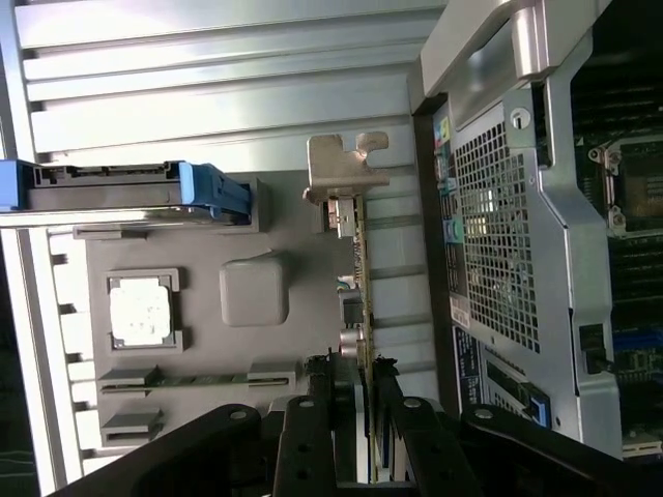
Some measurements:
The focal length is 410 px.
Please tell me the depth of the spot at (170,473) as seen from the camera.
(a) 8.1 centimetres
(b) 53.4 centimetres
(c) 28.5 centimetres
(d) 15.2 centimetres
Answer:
(a) 8.1 centimetres
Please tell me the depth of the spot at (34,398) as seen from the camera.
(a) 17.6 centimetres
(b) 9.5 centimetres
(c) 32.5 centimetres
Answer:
(c) 32.5 centimetres
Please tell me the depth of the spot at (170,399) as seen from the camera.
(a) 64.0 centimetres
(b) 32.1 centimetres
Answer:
(b) 32.1 centimetres
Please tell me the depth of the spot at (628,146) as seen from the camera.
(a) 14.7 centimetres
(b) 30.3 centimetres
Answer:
(b) 30.3 centimetres
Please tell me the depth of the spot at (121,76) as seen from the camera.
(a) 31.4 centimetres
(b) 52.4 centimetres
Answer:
(a) 31.4 centimetres
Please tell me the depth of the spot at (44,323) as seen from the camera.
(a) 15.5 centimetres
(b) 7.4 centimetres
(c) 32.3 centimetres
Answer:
(c) 32.3 centimetres
